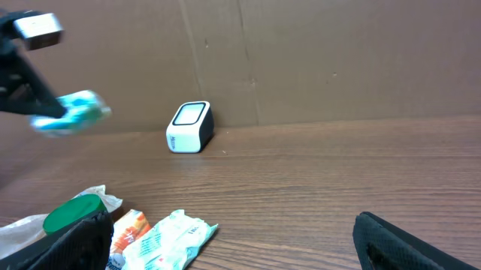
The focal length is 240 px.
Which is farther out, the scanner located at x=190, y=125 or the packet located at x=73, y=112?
The more distant is the scanner.
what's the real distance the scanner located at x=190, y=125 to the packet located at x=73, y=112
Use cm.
Somewhere around 28.0 centimetres.
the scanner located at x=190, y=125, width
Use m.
About 0.114 metres, judging by the image.
